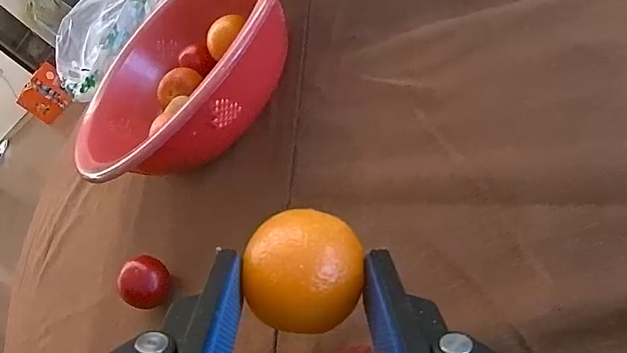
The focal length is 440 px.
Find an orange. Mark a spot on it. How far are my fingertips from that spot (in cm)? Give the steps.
Where the fingertips would meet: at (304, 271), depth: about 12.9 cm
Orange: at (301, 266), depth: about 11.2 cm
Ahead = object depth - fingertip depth = 11.2 - 12.9 = -1.7 cm
Right of the fingertips: about -0.1 cm
Down from the fingertips: about -0.6 cm
Straight-line distance = sqrt(ahead^2 + right^2 + down^2) = sqrt((-1.7)^2 + (-0.1)^2 + (-0.6)^2) = 1.8 cm
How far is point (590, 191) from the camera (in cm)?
12.3
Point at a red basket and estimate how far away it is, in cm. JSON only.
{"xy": [116, 144], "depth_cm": 29.9}
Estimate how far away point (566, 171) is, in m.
0.13
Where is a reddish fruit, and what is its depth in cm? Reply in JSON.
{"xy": [143, 279], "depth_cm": 21.8}
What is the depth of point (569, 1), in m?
0.17
